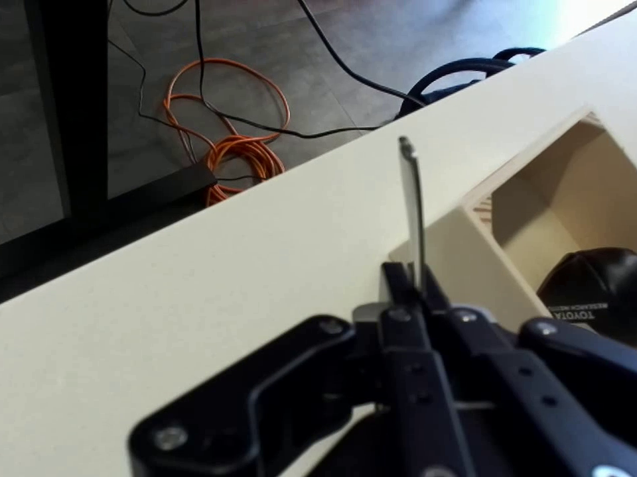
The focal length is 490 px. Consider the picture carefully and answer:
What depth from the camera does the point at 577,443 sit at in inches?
2.95

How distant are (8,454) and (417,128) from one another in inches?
9.97

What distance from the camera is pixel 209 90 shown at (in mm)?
1250

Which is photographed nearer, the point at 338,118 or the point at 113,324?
the point at 113,324

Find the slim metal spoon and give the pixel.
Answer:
(412, 206)

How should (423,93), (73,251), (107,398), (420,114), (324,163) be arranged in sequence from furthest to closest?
(423,93)
(73,251)
(420,114)
(324,163)
(107,398)

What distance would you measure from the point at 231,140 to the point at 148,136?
7.59 inches

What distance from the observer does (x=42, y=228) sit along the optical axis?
94.0 centimetres

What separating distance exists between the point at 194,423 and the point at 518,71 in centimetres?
35.5

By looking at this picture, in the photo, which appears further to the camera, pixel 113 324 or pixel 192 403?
pixel 113 324

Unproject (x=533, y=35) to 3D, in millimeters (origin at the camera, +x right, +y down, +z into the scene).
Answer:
(849, -804, 1934)

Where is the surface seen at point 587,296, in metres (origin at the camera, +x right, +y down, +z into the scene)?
(0.136, 0.029, 0.247)

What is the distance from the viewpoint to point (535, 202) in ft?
1.015

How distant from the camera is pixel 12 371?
0.565ft

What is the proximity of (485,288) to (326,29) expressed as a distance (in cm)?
145.0

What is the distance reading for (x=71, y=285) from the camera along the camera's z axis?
0.190 m

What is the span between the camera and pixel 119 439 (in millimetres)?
178

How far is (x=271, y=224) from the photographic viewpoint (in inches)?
9.19
